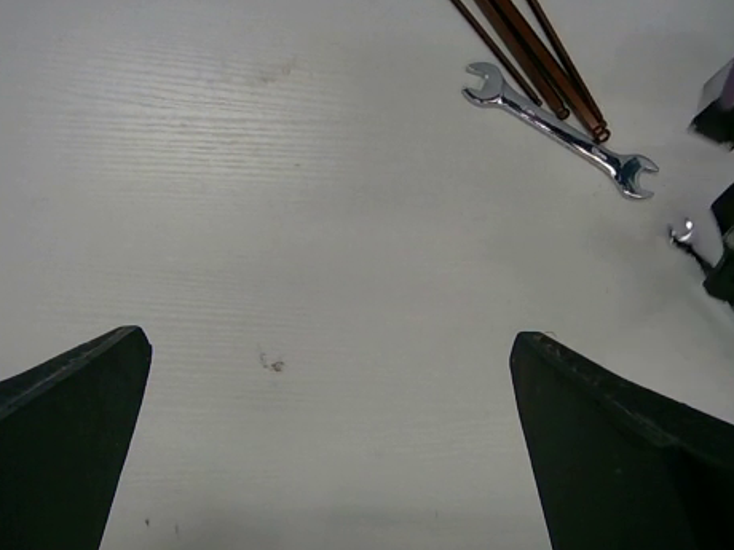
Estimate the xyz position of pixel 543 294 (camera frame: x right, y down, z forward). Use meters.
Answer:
(0.119, 0.013, 0.424)

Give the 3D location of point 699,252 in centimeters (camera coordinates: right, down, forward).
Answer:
(23.5, -1.6, 44.4)

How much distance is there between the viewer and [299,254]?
39.8 cm

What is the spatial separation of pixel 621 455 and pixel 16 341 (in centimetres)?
37.0

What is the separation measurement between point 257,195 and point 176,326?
0.316 ft

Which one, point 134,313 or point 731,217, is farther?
point 134,313

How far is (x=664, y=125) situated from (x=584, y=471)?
406 mm

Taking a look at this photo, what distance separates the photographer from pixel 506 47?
426mm

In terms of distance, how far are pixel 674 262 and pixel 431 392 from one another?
0.646 ft

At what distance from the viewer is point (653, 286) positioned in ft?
1.436

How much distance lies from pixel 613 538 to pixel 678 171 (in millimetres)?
412

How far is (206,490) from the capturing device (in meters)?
0.381

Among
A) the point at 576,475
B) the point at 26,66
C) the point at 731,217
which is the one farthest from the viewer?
the point at 26,66

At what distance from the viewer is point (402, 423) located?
40.3 centimetres

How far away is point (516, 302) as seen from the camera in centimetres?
42.0

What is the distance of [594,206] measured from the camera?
1.421ft

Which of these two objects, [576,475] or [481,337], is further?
[481,337]

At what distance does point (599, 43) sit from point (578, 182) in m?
0.101

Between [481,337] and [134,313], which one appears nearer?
[134,313]

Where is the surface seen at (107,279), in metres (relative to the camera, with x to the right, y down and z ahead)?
(-0.159, 0.003, 0.377)

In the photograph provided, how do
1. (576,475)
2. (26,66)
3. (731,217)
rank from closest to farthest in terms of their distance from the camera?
(576,475) < (731,217) < (26,66)

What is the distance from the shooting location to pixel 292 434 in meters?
0.391

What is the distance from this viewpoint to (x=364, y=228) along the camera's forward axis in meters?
0.405
